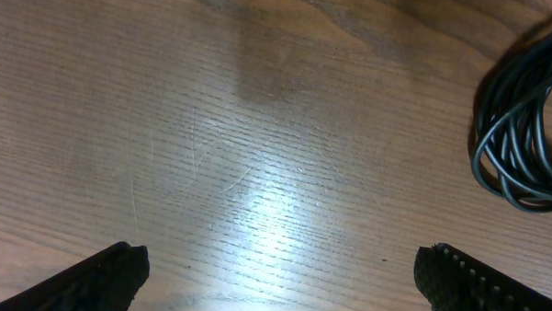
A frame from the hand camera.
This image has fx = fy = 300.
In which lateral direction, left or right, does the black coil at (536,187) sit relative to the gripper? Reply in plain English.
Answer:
To bring the tool in line with the black coil at (536,187), nudge it right.
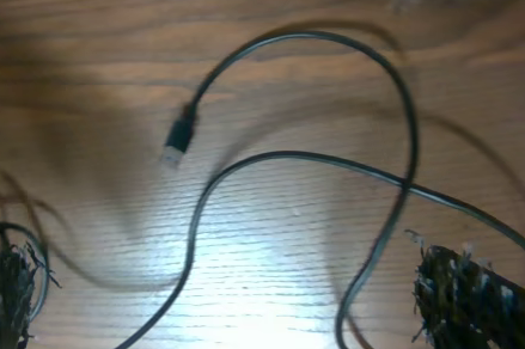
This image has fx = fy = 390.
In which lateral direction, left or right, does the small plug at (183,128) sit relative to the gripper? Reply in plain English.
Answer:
To bring the tool in line with the small plug at (183,128), nudge it left.
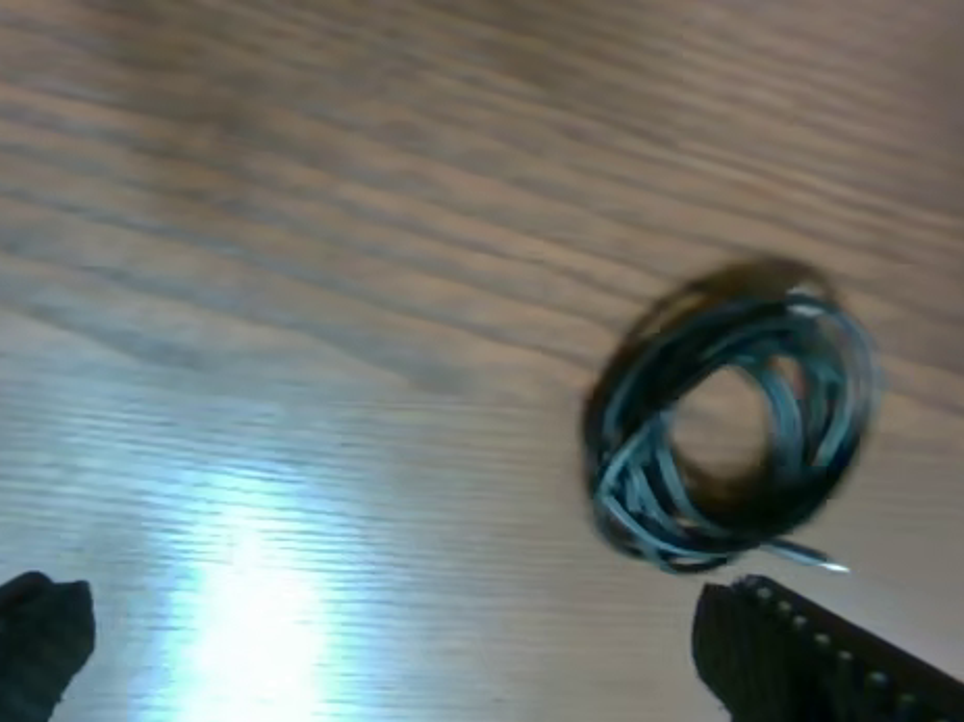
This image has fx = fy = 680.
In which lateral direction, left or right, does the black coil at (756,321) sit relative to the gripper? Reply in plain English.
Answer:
To bring the tool in line with the black coil at (756,321), nudge it right.
